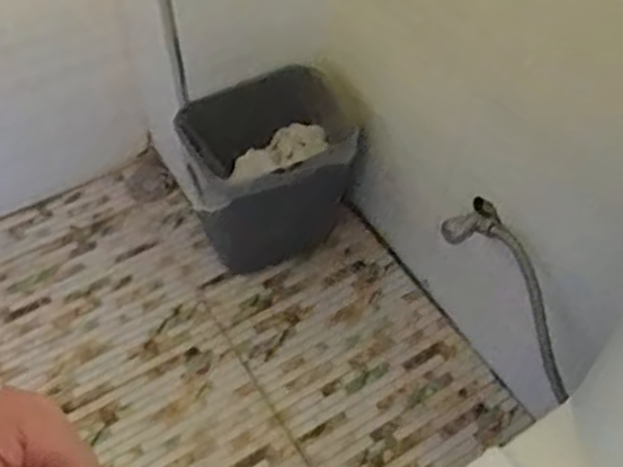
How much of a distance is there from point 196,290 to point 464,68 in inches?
20.40

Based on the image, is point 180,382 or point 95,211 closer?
point 180,382

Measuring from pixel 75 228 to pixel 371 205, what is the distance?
19.37 inches

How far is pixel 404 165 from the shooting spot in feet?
3.551

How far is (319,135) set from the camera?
1109 millimetres

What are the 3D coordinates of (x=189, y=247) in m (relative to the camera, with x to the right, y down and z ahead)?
(-0.198, 0.022, 1.218)

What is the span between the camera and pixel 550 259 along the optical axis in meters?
0.981

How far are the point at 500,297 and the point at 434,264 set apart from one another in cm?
11.2

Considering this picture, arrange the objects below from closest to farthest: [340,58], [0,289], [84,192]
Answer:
[340,58] → [0,289] → [84,192]

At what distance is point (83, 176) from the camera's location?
1.296 meters

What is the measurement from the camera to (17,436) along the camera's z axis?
1.032 ft

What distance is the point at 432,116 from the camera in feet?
3.355

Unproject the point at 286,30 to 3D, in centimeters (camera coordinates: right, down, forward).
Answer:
(-3.5, -28.4, 105.0)

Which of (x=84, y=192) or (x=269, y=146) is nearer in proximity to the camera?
(x=269, y=146)

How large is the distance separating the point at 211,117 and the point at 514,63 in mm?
465

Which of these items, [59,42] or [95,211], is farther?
[95,211]

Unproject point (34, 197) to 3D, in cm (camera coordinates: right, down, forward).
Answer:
(-46.5, -6.1, 126.9)

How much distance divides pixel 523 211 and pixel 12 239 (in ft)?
2.669

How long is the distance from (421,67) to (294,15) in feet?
0.622

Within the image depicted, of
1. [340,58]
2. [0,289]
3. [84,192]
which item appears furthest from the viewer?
[84,192]

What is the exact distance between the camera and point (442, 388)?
1.065 m

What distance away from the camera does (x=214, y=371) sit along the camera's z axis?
109.0cm

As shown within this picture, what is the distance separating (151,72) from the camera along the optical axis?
1.195 metres
